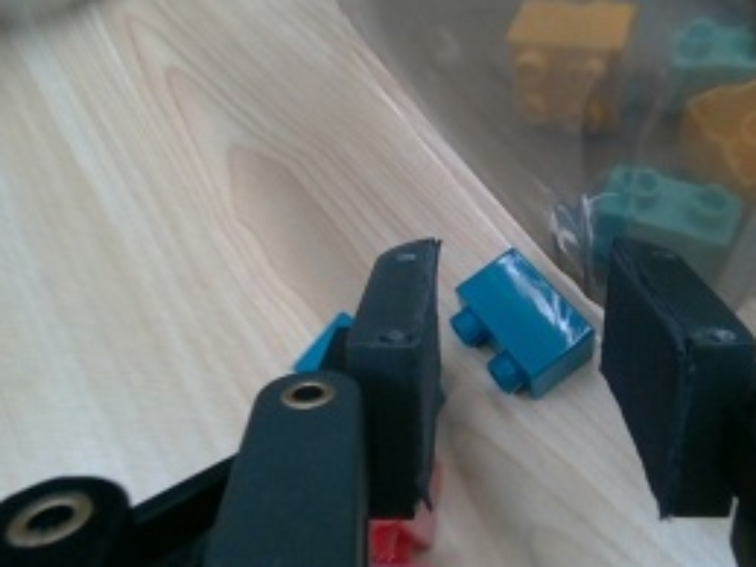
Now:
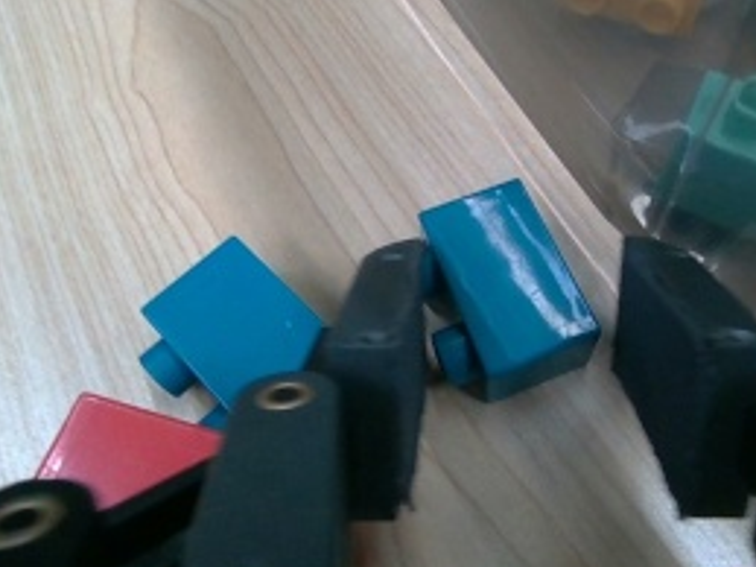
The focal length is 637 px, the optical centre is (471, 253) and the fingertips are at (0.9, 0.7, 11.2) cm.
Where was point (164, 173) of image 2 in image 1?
[272, 277]
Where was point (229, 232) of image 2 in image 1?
[329, 311]
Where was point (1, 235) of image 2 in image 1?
[171, 335]
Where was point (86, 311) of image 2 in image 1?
[239, 379]
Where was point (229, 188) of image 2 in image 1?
[320, 281]
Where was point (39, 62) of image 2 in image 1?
[169, 211]
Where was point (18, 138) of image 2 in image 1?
[167, 267]
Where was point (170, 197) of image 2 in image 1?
[280, 293]
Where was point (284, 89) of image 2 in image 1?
[344, 204]
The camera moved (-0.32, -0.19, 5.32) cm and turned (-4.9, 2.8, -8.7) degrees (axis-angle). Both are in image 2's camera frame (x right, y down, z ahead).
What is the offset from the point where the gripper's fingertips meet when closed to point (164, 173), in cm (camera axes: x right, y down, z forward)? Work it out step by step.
Same point in image 1: (272, 277)
Lens distortion: small
Corrected for the turn = (272, 277) rotated by (4.9, -2.8, 8.7) degrees = (240, 189)
Shift in x = 240 - 164 = 76 px
Pixels from centre = 240 - 471 = -231 px
Depth = (focal length * move right - pixels from centre * move ahead) / shift = (637 * (-0.32) - (-231) * 5.32) / 76 = (-203.84 - (-1228.92)) / 76 = 1025.08 / 76 = 13.5 cm
Right of the camera = (x - centre x) * depth / focal length = (164 - 471) * 13.5 / 637 = -6.5 cm
Down from the camera = (y - centre y) * depth / focal length = (173 - 253) * 13.5 / 637 = -1.7 cm
Offset = (right, down, depth) - fingertips = (-6.5, -1.7, 13.5) - (0.9, 0.7, 11.2) = (-7.4, -2.4, 2.3) cm
Between the fingers? no
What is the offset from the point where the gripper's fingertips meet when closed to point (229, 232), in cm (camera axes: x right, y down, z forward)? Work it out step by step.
Same point in image 1: (329, 311)
Lens distortion: small
Corrected for the turn = (329, 311) rotated by (4.9, -2.8, 8.7) degrees = (293, 232)
Shift in x = 293 - 229 = 64 px
Pixels from centre = 293 - 471 = -178 px
Depth = (focal length * move right - pixels from centre * move ahead) / shift = (637 * (-0.32) - (-178) * 5.32) / 64 = (-203.84 - (-946.96)) / 64 = 743.12 / 64 = 11.6 cm
Right of the camera = (x - centre x) * depth / focal length = (229 - 471) * 11.6 / 637 = -4.4 cm
Down from the camera = (y - centre y) * depth / focal length = (232 - 253) * 11.6 / 637 = -0.4 cm
Offset = (right, down, depth) - fingertips = (-4.4, -0.4, 11.6) - (0.9, 0.7, 11.2) = (-5.3, -1.1, 0.4) cm
Between the fingers? no
